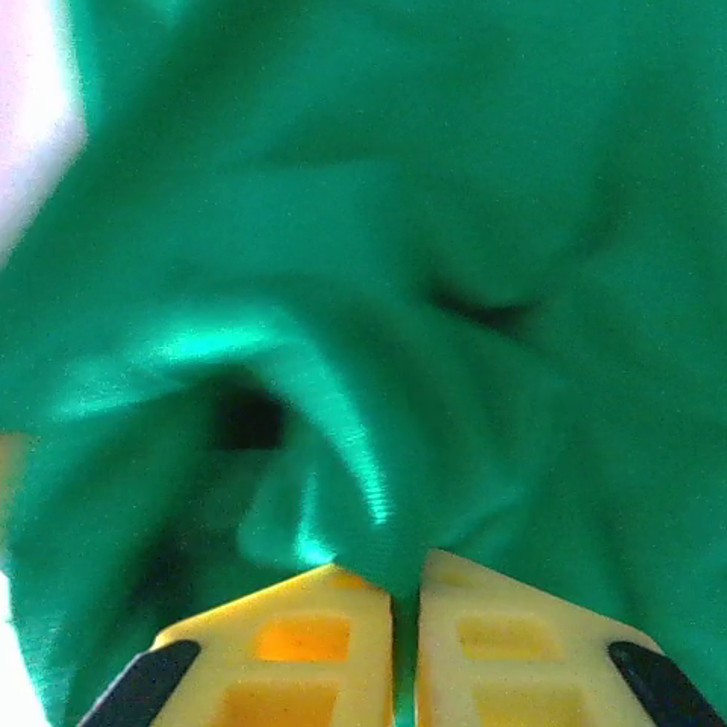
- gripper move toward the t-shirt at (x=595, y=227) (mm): right 38, then up 43, then forward 50
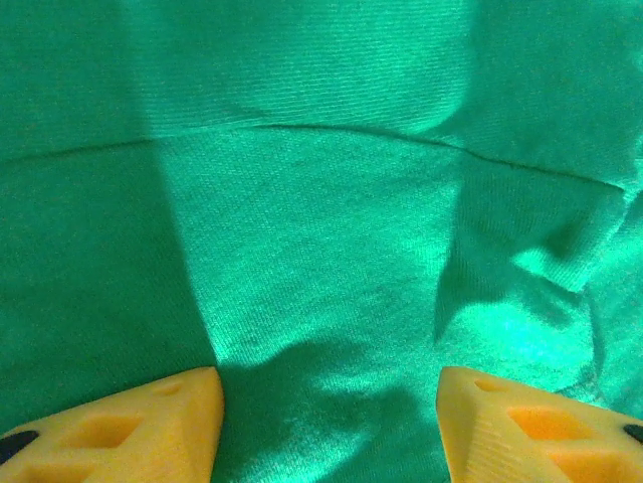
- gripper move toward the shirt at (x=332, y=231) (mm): right 1, then up 36, then forward 10
